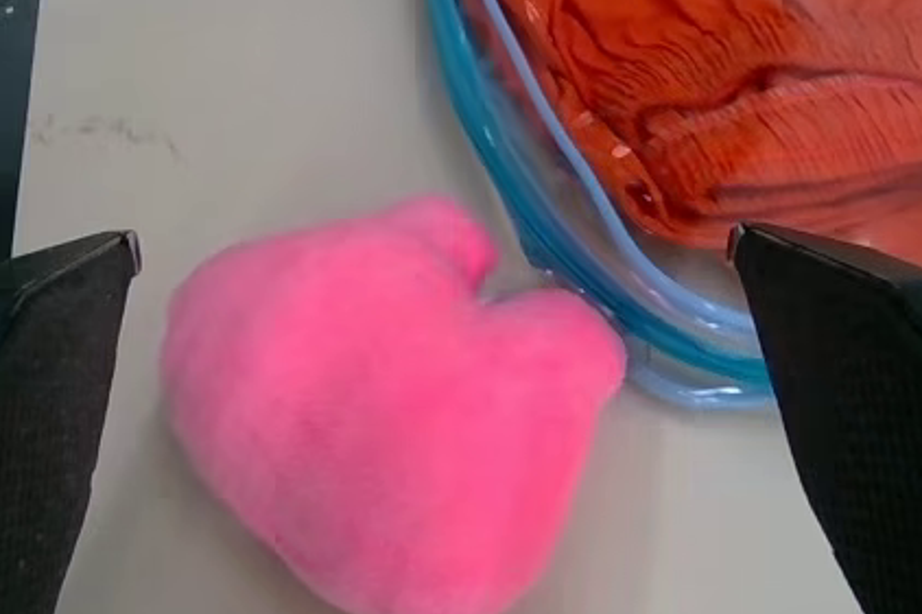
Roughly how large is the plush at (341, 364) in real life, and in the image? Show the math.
True size ~ 9.6 cm
Edges: (206, 262), (560, 530)
Size in pixels = sqrt((560 - 206)**2 + (530 - 262)**2) = 444 px
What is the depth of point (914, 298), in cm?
7.2
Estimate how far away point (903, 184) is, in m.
0.22
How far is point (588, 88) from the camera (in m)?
0.24
